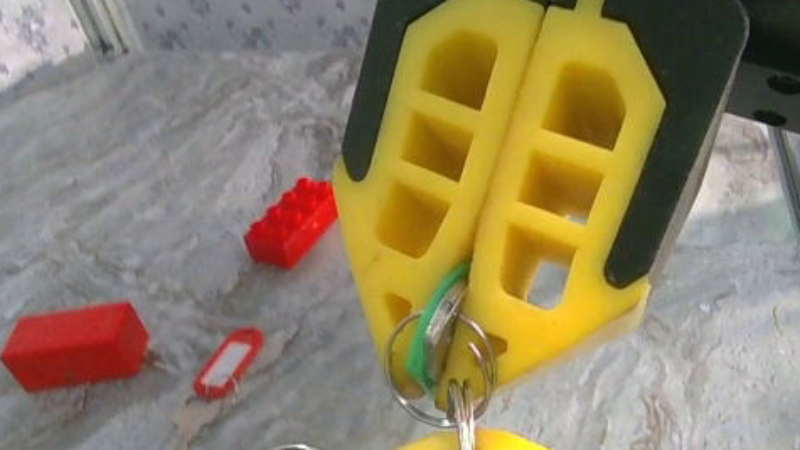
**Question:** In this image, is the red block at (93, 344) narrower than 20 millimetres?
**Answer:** No.

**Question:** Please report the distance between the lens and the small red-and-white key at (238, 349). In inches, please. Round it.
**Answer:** About 14 inches.

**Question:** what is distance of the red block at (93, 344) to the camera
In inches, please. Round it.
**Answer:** About 13 inches.

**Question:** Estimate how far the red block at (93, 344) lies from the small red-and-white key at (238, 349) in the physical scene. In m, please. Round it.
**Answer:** About 0.07 metres.

